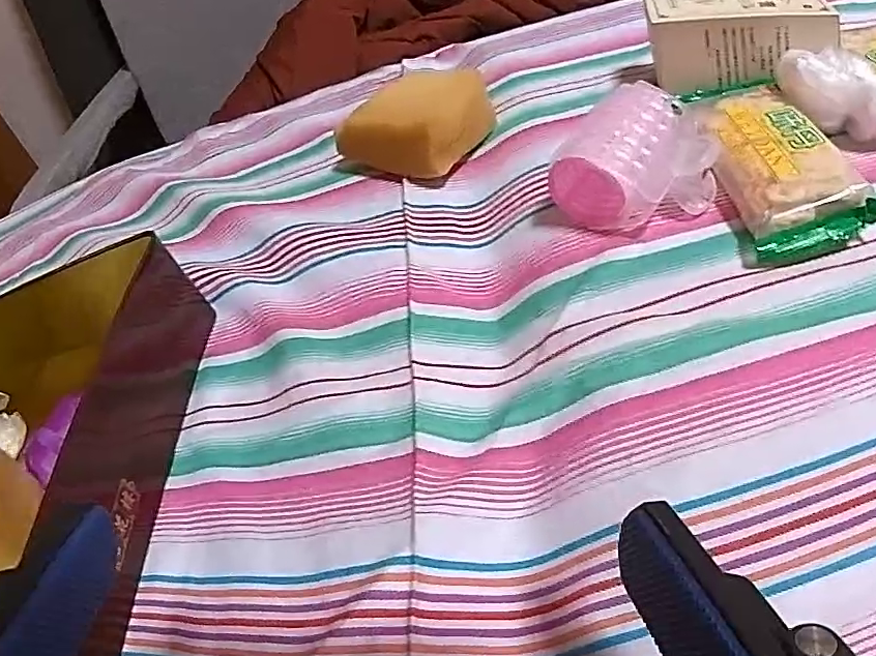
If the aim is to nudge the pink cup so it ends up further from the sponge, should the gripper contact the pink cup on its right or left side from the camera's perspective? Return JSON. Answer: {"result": "left"}
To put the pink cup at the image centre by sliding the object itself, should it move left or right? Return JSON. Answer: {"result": "left"}
